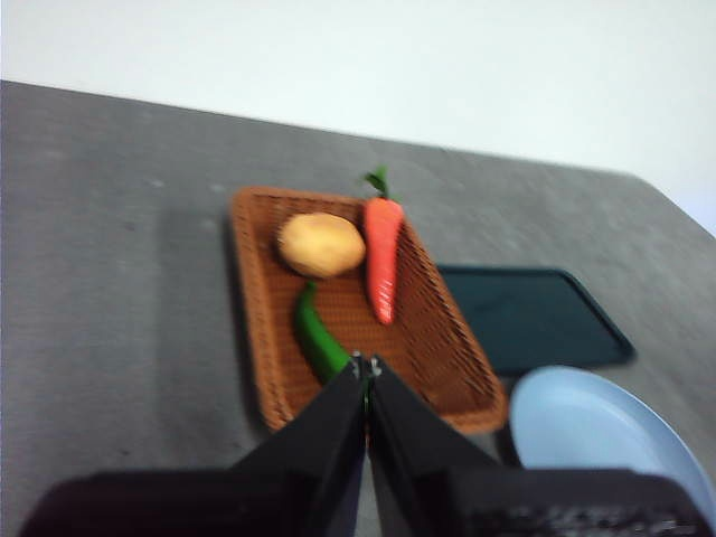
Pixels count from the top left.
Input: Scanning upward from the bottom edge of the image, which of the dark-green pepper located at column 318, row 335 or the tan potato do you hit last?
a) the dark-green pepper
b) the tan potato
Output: b
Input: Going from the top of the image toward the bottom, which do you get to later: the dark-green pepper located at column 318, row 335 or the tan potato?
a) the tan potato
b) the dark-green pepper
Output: b
